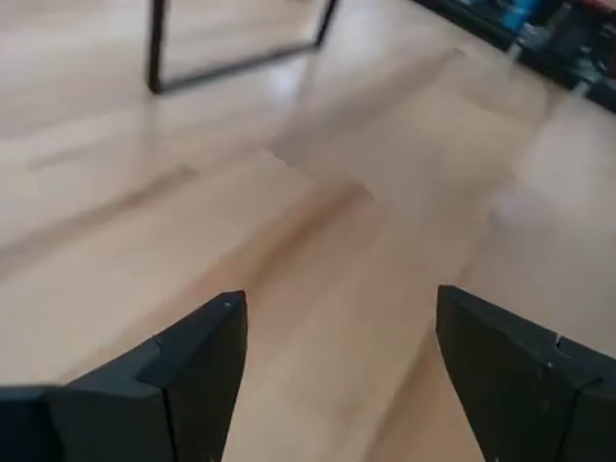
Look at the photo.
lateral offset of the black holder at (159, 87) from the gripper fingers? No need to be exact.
Left: 4 in

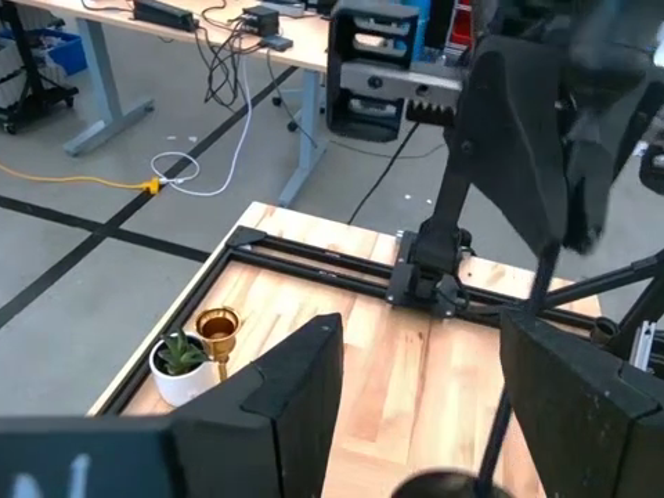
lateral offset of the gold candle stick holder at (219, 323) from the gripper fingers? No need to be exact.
Left: 5 in

